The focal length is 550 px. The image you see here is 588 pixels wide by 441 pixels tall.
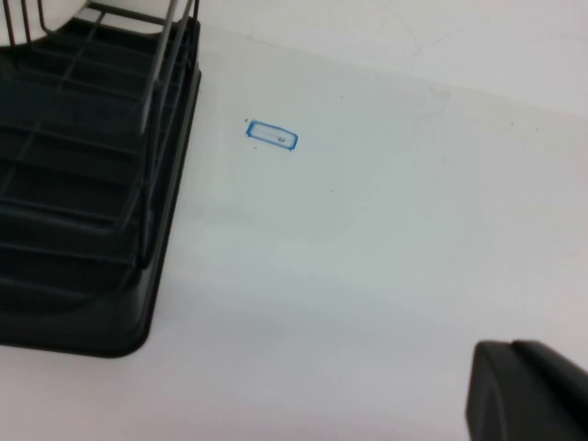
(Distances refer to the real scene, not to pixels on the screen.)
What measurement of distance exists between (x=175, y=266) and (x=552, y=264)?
0.263m

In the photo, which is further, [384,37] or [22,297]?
[384,37]

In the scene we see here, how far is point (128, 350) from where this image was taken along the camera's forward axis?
24.0 centimetres

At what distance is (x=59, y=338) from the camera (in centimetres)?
22.6

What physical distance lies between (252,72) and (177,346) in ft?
0.992

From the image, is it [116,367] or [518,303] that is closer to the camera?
[116,367]

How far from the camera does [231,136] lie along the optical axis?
0.408m

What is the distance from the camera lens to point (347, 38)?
1.776 ft

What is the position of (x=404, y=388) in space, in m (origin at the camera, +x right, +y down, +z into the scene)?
(0.059, 0.080, 0.275)

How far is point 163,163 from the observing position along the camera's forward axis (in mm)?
323

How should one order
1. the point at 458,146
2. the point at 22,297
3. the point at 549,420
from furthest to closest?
the point at 458,146 → the point at 22,297 → the point at 549,420

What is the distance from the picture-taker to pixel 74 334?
0.744 feet

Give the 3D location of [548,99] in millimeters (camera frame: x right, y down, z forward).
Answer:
(275, -134, 585)

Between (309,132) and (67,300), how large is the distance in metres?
0.265

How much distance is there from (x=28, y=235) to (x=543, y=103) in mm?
538

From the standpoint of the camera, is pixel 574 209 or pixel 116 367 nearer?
pixel 116 367

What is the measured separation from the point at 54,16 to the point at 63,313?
0.803 ft

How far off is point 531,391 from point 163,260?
0.226 m

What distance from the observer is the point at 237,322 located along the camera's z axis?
275mm

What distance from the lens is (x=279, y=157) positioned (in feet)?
1.320

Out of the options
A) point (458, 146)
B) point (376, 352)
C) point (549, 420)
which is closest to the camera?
point (549, 420)

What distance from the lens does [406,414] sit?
264 millimetres

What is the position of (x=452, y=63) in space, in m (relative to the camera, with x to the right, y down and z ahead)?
(0.167, -0.164, 0.559)
